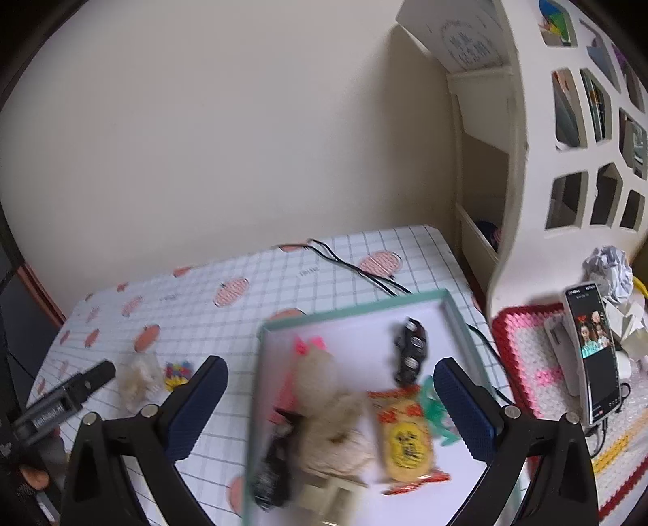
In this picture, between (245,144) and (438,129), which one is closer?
(438,129)

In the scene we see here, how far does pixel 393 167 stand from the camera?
0.437m

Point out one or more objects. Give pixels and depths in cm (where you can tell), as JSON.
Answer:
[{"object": "thin black cable", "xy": [356, 269]}, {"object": "small black toy car", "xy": [410, 350], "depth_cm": 22.6}, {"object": "lit screen", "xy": [593, 350]}]

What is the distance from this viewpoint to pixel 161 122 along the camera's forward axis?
0.361 meters

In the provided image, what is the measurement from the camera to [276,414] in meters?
0.217

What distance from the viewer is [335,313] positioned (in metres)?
0.294

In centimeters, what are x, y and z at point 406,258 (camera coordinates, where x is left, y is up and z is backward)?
(-12.3, 4.3, -38.3)

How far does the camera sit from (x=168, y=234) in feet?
1.817

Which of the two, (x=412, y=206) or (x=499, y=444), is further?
(x=412, y=206)

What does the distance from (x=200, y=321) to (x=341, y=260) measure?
26.1cm

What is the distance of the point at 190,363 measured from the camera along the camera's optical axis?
31.7cm

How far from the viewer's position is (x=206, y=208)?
20.02 inches

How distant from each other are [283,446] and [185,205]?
0.553 meters

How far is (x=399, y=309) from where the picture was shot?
29.0 centimetres

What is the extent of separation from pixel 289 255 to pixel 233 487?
1.267 ft

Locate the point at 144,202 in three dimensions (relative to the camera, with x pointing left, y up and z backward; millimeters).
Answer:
(475, 215, -488)

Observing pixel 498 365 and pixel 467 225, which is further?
pixel 467 225

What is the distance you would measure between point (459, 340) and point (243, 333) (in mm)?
285
